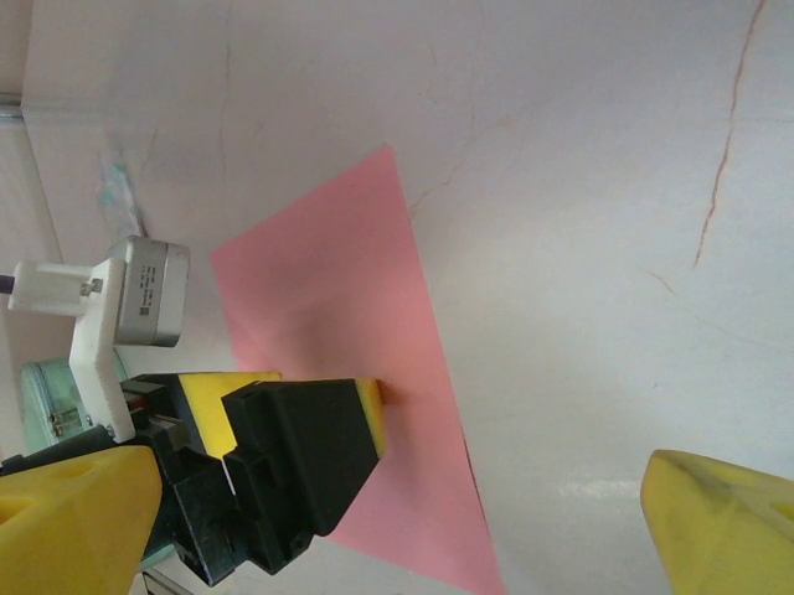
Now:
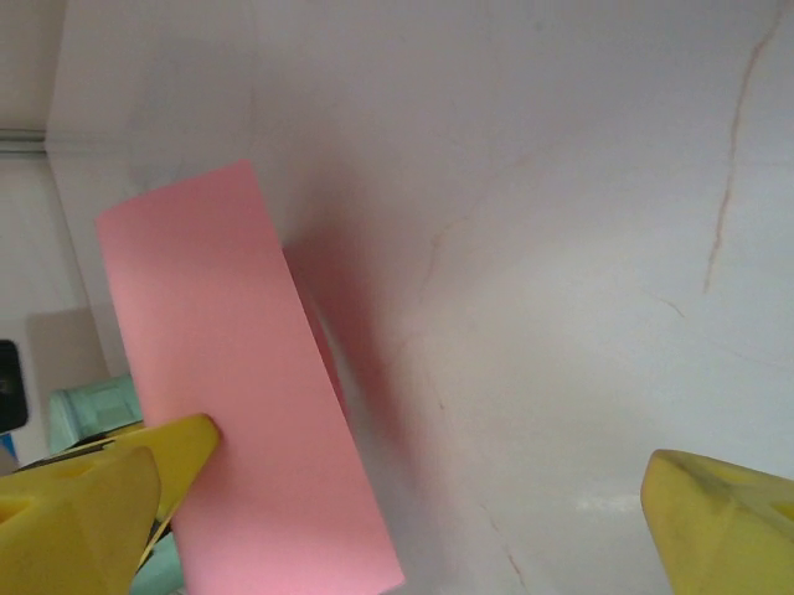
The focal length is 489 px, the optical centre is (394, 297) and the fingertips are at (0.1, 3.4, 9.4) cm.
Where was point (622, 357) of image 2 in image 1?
[606, 335]
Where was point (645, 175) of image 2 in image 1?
[637, 135]
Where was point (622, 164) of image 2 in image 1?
[612, 122]
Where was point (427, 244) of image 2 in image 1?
[405, 212]
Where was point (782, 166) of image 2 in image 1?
[787, 123]
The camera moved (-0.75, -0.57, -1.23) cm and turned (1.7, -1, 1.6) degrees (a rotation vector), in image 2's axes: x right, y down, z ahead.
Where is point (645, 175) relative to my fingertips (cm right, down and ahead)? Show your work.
In image 1: (637, 135)
Lens distortion: small
Corrected for the turn = (637, 135) rotated by (-1.7, 1, -1.6) degrees = (641, 143)
Shift in y = 143 - 175 = -32 px
Pixels from centre = 143 - 297 = -154 px
Depth = (focal length · move down - pixels from centre · move ahead) / shift = (489 · (-0.57) - (-154) · (-1.23)) / (-32) = (-278.73 - 189.42) / (-32) = -468.15 / (-32) = 14.6 cm
Right of the camera = (x - centre x) · depth / focal length = (645 - 394) · 14.6 / 489 = 7.5 cm
Down from the camera = (y - centre y) · depth / focal length = (175 - 297) · 14.6 / 489 = -3.6 cm
Offset = (right, down, depth) - fingertips = (7.5, -3.6, 14.6) - (0.1, 3.4, 9.4) = (7.4, -7.0, 5.2) cm
Between the fingers? no
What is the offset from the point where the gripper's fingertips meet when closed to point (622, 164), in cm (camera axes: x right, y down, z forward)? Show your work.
In image 1: (612, 122)
Lens distortion: small
Corrected for the turn = (612, 122) rotated by (-1.7, 1, -1.6) degrees = (615, 131)
Shift in y = 131 - 164 = -33 px
Pixels from centre = 131 - 297 = -166 px
Depth = (focal length · move down - pixels from centre · move ahead) / shift = (489 · (-0.57) - (-166) · (-1.23)) / (-33) = (-278.73 - 204.18) / (-33) = -482.91 / (-33) = 14.6 cm
Right of the camera = (x - centre x) · depth / focal length = (622 - 394) · 14.6 / 489 = 6.8 cm
Down from the camera = (y - centre y) · depth / focal length = (164 - 297) · 14.6 / 489 = -4.0 cm
Offset = (right, down, depth) - fingertips = (6.8, -4.0, 14.6) - (0.1, 3.4, 9.4) = (6.7, -7.4, 5.2) cm
Between the fingers? no
